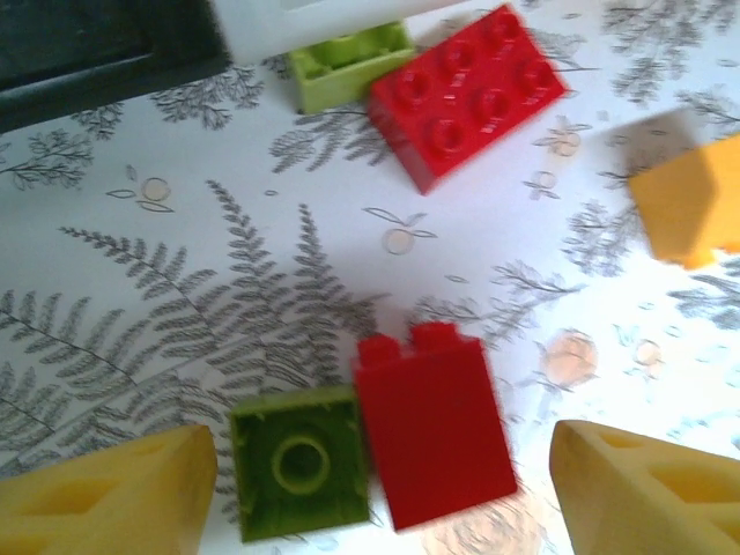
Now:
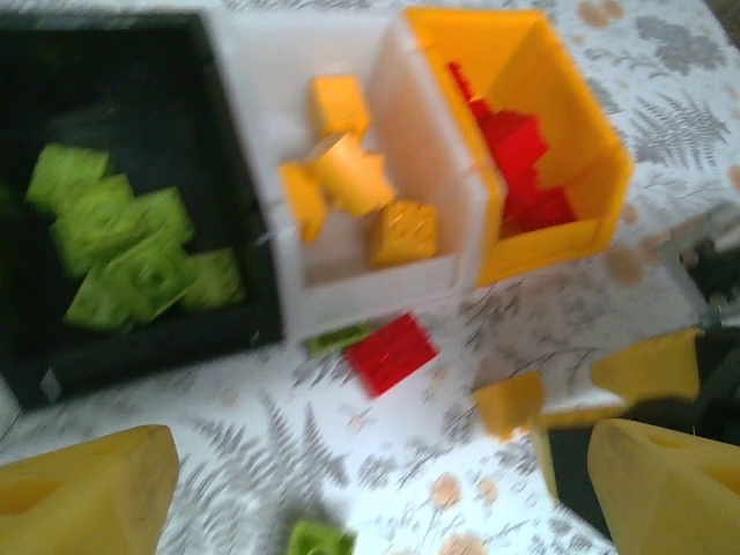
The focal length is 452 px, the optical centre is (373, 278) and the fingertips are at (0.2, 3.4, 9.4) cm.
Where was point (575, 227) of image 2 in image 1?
out of view
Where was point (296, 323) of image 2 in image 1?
[237, 12]
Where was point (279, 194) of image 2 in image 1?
out of view
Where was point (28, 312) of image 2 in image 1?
out of view
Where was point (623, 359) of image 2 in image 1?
out of view
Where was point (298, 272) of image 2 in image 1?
out of view
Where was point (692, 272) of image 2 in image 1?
out of view
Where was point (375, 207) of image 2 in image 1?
out of view
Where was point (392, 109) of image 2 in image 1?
out of view
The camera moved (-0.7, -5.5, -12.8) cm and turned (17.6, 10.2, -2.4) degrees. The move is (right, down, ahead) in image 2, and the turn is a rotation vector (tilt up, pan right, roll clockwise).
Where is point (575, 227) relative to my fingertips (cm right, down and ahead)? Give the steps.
In image 1: out of view, so can't triangulate
Estimated depth ≈ 30.6 cm
Right of the camera = (x − centre x) × depth / focal length = (575 − 373) × 30.6 / 452 = 13.7 cm
Down from the camera = (y − centre y) × depth / focal length = (227 − 278) × 30.6 / 452 = -3.5 cm
From the fingertips = (right, down, depth) − fingertips = (13.7, -3.5, 30.6) − (0.2, 3.4, 9.4) = (13.5, -6.9, 21.2) cm
Between the fingers? no
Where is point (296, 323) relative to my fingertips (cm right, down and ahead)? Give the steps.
In image 1: (237, 12)
Lens distortion: small
Without the rotation = (237, 12) rotated by (-17.6, -10.2, 2.4) degrees = (174, 158)
Parallax in y = 158 − 323 = -165 px
Pixels from centre = 158 − 278 = -120 px
Depth = (focal length × move down − pixels from centre × move ahead) / parallax = (452 × (-5.5) − (-120) × (-12.8)) / (-165) = (-2486 − 1536) / (-165) = -4022 / (-165) = 24.4 cm
Right of the camera = (x − centre x) × depth / focal length = (296 − 373) × 24.4 / 452 = -4.2 cm
Down from the camera = (y − centre y) × depth / focal length = (323 − 278) × 24.4 / 452 = 2.4 cm
From the fingertips = (right, down, depth) − fingertips = (-4.2, 2.4, 24.4) − (0.2, 3.4, 9.4) = (-4.4, -1.0, 15.0) cm
Between the fingers? no
